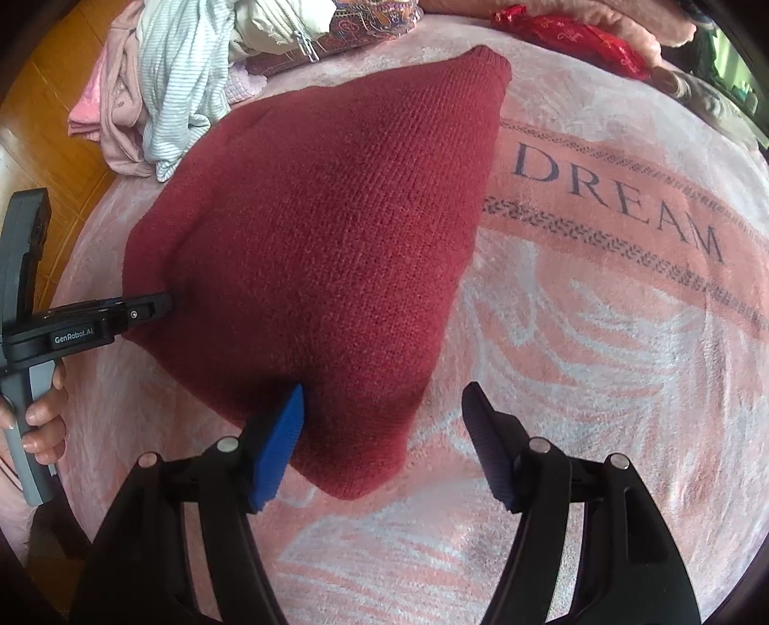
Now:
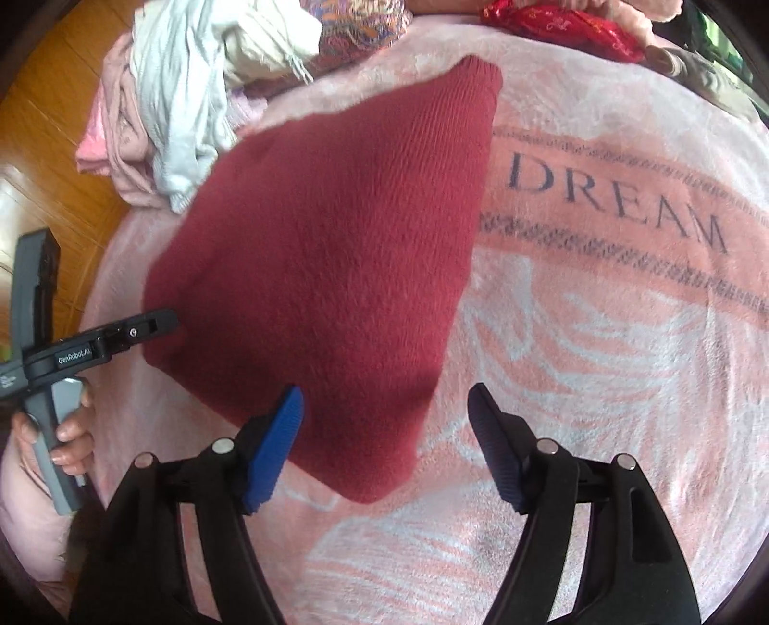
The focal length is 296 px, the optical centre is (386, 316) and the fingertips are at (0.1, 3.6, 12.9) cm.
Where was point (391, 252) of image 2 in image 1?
[395, 210]
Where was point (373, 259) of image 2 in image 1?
[374, 216]
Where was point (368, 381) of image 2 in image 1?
[358, 353]
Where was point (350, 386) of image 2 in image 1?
[336, 357]
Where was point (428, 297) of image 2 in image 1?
[432, 263]
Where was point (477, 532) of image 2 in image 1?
[470, 536]
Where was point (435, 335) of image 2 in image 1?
[436, 307]
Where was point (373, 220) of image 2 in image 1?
[377, 177]
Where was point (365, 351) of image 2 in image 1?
[358, 316]
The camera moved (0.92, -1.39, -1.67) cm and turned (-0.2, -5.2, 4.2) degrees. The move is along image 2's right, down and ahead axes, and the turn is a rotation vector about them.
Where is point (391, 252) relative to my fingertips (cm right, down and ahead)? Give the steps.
In image 1: (395, 210)
Lens distortion: small
Corrected for the turn = (395, 210) rotated by (0.2, 5.2, -4.2) degrees = (414, 207)
Disparity in y = 207 - 252 = -45 px
Pixels from centre = 207 - 316 = -109 px
Depth = (focal length * move down - pixels from centre * move ahead) / disparity = (296 * (-1.39) - (-109) * (-1.67)) / (-45) = (-411.44 - 182.03) / (-45) = -593.47 / (-45) = 13.2 cm
Right of the camera = (x - centre x) * depth / focal length = (391 - 386) * 13.2 / 296 = 0.2 cm
Down from the camera = (y - centre y) * depth / focal length = (252 - 316) * 13.2 / 296 = -2.9 cm
From the fingertips = (right, down, depth) - fingertips = (0.2, -2.9, 13.2) - (0.1, 3.6, 12.9) = (0.1, -6.5, 0.3) cm
Between the fingers? no
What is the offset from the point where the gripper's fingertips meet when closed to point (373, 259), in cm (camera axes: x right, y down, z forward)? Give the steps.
In image 1: (374, 216)
Lens distortion: small
Corrected for the turn = (374, 216) rotated by (0.2, 5.2, -4.2) degrees = (394, 215)
Disparity in y = 215 - 259 = -44 px
Pixels from centre = 215 - 316 = -101 px
Depth = (focal length * move down - pixels from centre * move ahead) / disparity = (296 * (-1.39) - (-101) * (-1.67)) / (-44) = (-411.44 - 168.67) / (-44) = -580.11 / (-44) = 13.2 cm
Right of the camera = (x - centre x) * depth / focal length = (373 - 386) * 13.2 / 296 = -0.6 cm
Down from the camera = (y - centre y) * depth / focal length = (259 - 316) * 13.2 / 296 = -2.5 cm
From the fingertips = (right, down, depth) - fingertips = (-0.6, -2.5, 13.2) - (0.1, 3.6, 12.9) = (-0.7, -6.1, 0.3) cm
Between the fingers? no
